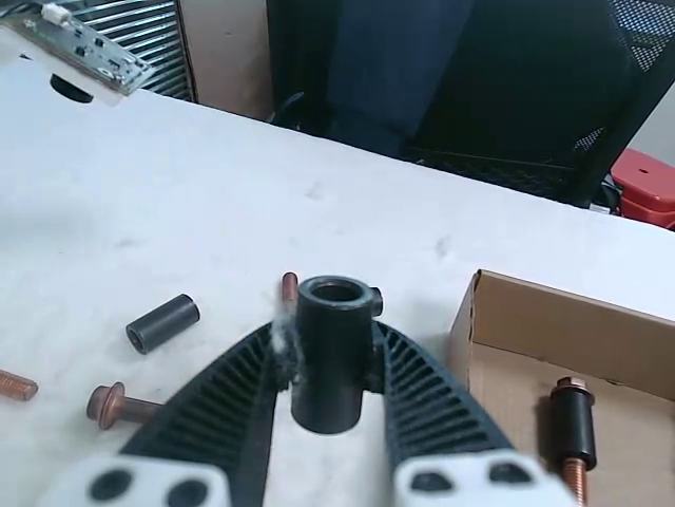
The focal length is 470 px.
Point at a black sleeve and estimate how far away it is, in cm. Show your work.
Pixel: (331, 339)
Endpoints: (325, 433), (341, 276)
Size in pixels = sqrt((341 - 325)^2 + (433 - 276)^2) = 158 px
Real size ≈ 4.1 cm
Depth = focal length * real size / size in pixels = 470 * 4.1 / 158 = 12.2 cm
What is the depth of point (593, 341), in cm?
26.9
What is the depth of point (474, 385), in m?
0.264
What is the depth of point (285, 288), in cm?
29.8
